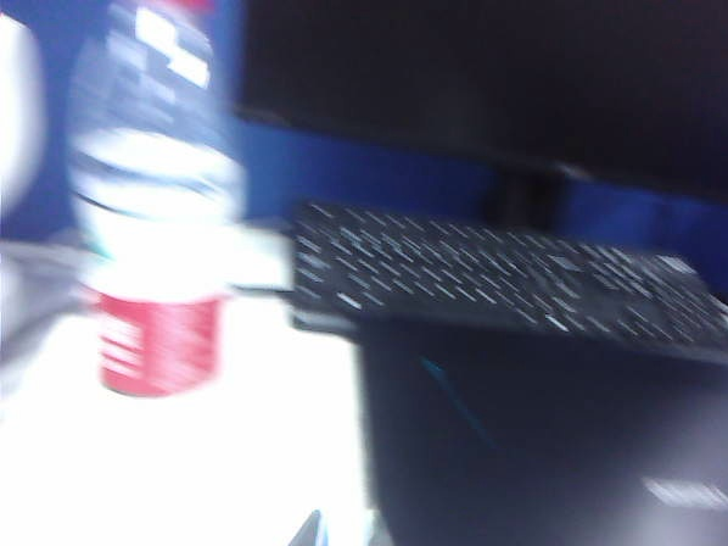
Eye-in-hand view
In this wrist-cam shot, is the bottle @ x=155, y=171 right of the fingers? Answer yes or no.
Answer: No.
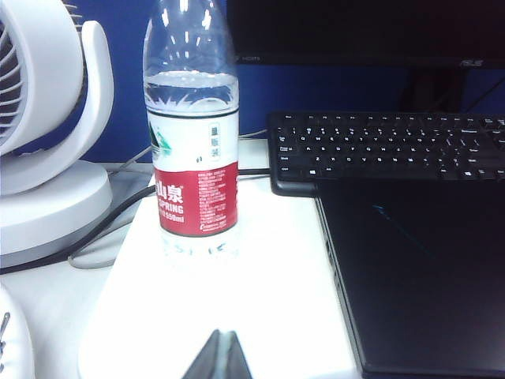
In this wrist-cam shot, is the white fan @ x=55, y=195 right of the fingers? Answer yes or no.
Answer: No.
